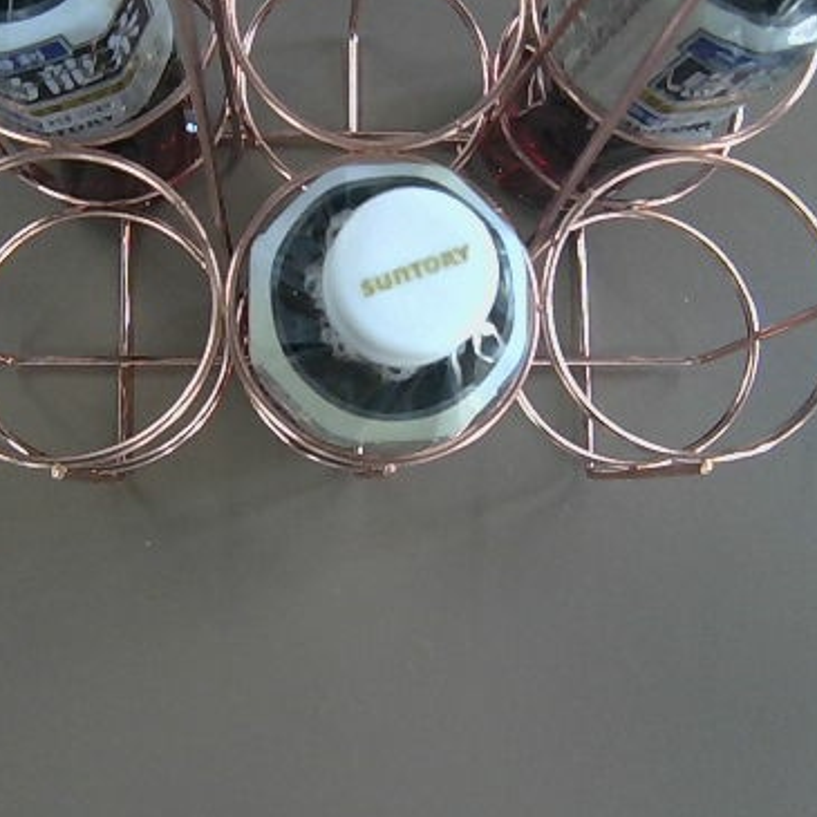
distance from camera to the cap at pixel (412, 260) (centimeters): 18
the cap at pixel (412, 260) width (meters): 0.03
